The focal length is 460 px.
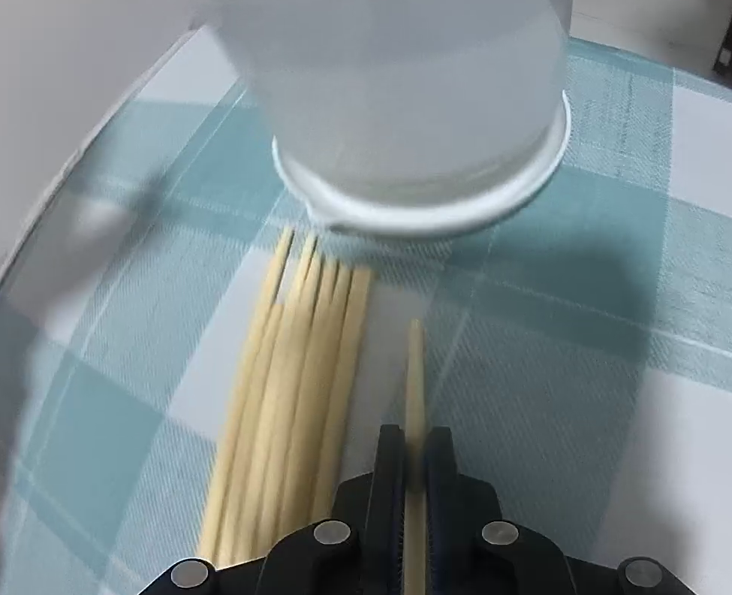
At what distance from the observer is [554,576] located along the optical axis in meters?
0.06

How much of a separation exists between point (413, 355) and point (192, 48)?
0.25 m

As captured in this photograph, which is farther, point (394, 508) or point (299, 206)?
point (299, 206)

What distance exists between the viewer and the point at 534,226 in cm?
15.2

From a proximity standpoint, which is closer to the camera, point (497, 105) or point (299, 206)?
point (497, 105)

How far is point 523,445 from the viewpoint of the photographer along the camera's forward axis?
0.12 m

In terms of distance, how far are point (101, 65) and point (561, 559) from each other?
1.370ft

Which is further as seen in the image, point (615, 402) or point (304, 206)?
point (304, 206)

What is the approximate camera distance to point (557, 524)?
11.0cm

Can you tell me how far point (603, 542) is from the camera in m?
0.10

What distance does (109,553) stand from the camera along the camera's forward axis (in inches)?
5.30

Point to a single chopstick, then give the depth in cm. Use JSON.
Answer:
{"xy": [416, 371], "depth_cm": 13.9}

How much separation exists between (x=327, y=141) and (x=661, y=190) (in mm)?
124

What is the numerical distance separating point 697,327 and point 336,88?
13.1cm

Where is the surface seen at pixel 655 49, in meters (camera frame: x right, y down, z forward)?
(0.583, -0.535, 0.728)

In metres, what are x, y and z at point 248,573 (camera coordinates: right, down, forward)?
(-0.023, 0.050, 0.072)

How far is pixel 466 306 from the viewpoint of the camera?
146 millimetres

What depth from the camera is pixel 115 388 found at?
163 mm
